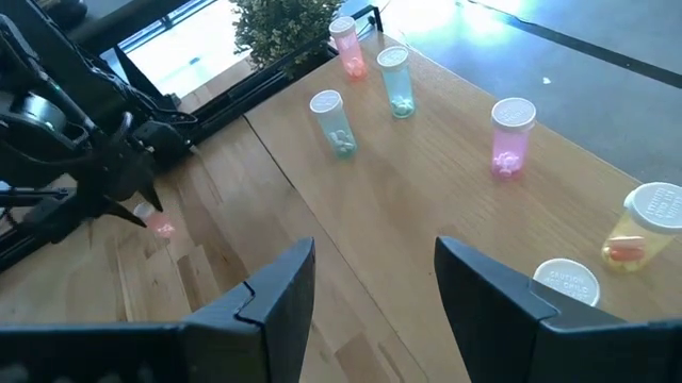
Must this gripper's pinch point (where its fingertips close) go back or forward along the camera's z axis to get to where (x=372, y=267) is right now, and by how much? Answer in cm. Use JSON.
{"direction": "forward", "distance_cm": 14.6}

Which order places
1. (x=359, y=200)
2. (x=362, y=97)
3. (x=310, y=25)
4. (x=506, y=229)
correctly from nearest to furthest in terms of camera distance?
(x=506, y=229) → (x=359, y=200) → (x=362, y=97) → (x=310, y=25)

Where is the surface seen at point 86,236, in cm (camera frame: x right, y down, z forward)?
(-44.8, 7.7, 58.4)

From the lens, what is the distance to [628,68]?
148.8 centimetres

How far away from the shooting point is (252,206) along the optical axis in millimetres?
521

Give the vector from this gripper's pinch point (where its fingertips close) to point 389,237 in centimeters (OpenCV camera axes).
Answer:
(2.1, 1.7, 15.6)

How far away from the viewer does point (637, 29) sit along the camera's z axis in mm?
1597

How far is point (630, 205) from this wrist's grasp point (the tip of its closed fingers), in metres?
0.143

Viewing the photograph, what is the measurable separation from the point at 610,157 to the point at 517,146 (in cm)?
136.7

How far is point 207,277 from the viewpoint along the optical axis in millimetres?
470

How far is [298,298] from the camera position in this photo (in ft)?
0.264

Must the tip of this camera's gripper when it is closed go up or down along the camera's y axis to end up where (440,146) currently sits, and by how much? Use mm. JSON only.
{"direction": "up", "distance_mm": 58}

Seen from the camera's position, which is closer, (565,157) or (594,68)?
(565,157)

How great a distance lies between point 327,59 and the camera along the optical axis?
1.769ft

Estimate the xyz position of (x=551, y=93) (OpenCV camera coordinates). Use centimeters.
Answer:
(90.7, -44.1, 153.0)

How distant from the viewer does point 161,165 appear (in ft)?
2.055

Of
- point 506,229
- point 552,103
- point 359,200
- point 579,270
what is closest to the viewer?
point 579,270

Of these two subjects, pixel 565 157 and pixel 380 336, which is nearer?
pixel 565 157

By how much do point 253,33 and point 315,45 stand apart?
3.68 inches

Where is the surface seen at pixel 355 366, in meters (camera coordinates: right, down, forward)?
(0.007, 0.182, 0.358)

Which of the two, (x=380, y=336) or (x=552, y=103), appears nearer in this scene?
(x=380, y=336)

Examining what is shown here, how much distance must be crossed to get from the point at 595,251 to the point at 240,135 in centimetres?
55.8

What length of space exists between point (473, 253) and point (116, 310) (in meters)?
0.551

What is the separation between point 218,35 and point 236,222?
2.761 meters

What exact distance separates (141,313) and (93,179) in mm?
203

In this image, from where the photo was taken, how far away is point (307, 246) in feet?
0.316

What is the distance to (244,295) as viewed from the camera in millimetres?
68
